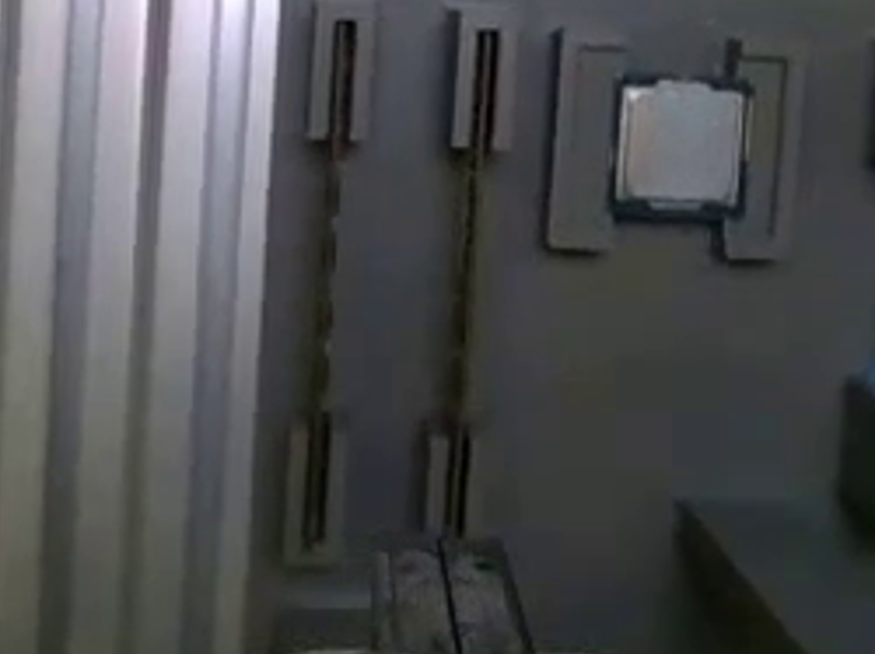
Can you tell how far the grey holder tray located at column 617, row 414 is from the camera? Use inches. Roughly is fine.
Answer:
Roughly 15in
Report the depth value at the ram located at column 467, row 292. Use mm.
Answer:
Roughly 366mm
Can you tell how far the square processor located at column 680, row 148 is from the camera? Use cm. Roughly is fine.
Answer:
Roughly 36cm
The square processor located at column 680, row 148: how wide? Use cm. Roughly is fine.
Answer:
Roughly 3cm
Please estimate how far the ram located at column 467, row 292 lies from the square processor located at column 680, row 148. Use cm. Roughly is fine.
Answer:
Roughly 7cm
